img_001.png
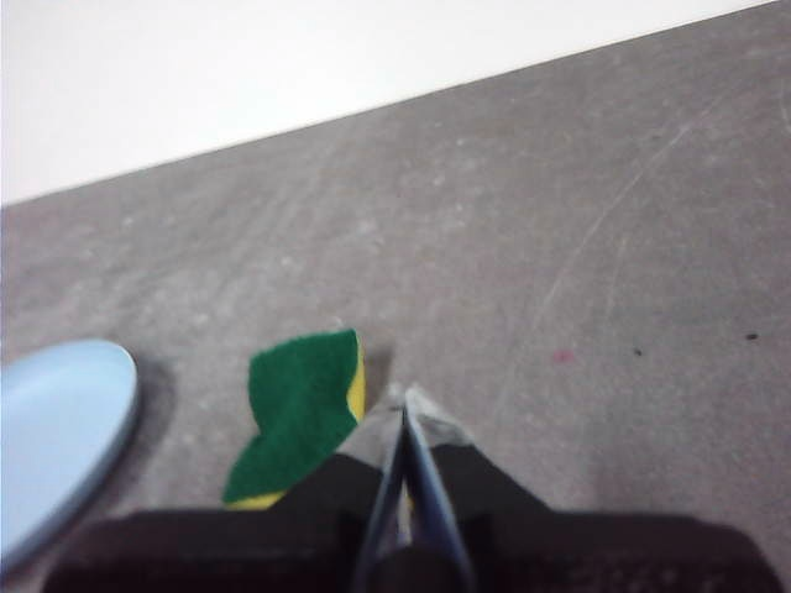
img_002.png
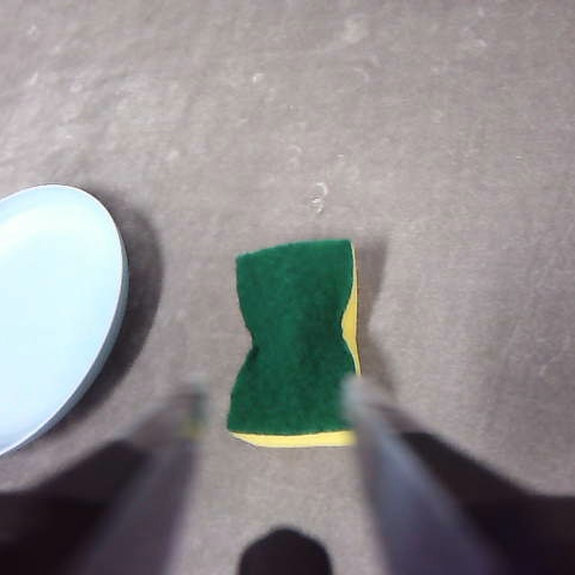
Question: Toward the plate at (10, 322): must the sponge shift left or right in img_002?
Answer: left

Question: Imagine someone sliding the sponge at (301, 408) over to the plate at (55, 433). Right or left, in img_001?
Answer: left

